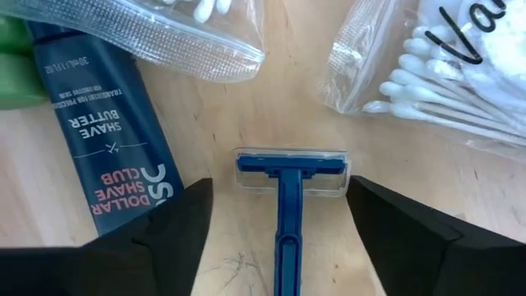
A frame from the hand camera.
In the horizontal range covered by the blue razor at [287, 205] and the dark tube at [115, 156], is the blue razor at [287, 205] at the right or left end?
Right
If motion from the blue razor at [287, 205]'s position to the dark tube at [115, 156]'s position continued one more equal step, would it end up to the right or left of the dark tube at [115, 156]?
Left
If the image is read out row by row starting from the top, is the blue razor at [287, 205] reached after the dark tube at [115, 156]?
Yes
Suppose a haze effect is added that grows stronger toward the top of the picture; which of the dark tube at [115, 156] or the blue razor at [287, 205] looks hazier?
The dark tube
